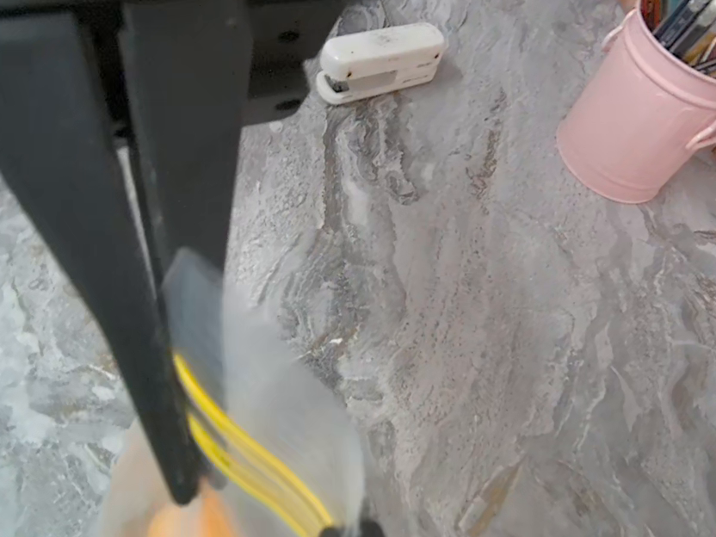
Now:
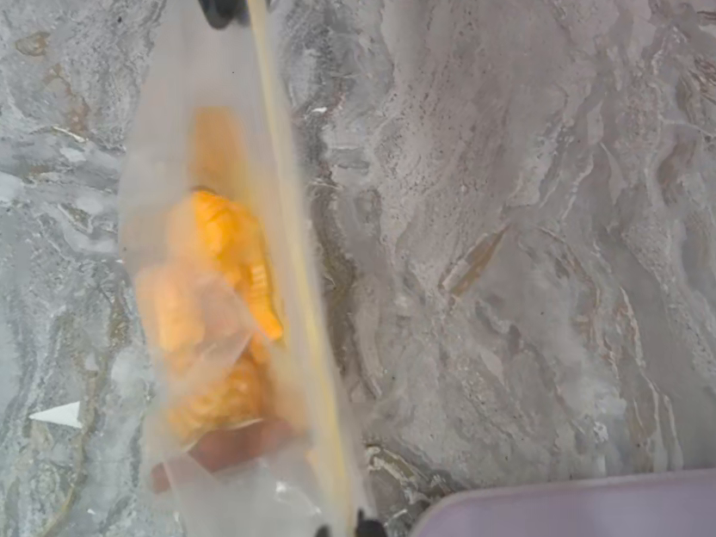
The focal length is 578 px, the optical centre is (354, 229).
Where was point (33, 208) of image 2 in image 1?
[62, 449]
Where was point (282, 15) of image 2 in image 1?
[302, 251]
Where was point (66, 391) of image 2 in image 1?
out of view
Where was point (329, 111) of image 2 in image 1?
[344, 342]
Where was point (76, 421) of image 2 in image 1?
out of view
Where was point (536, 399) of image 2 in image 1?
out of view
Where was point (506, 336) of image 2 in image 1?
out of view
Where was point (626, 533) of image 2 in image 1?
out of view
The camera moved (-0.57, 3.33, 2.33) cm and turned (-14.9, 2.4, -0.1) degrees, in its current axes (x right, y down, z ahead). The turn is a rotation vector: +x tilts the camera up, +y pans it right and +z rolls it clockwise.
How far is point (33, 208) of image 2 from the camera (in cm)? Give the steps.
Match in image 1: (62, 449)
Lens distortion: small, but non-square pixels can throw off triangulation
Depth ≈ 26.5 cm
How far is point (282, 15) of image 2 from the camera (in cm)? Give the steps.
Match in image 1: (302, 251)
Lens distortion: small, but non-square pixels can throw off triangulation
Depth ≈ 33.5 cm
